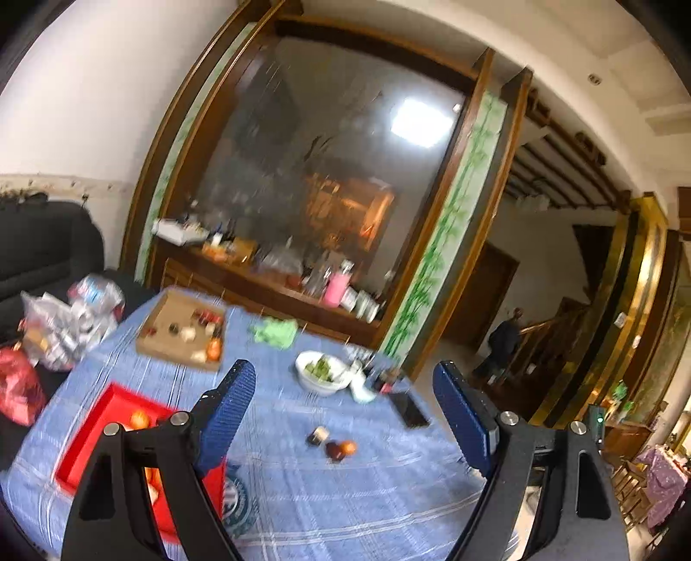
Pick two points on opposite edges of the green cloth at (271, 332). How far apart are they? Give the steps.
Real size ≈ 15.8 cm
Edges: (249, 330), (297, 335)
Size in the image = √((297 - 249)² + (335 - 330)²) = 48 px
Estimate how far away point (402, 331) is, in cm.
131.3
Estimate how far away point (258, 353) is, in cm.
69.6
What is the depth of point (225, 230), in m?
1.220
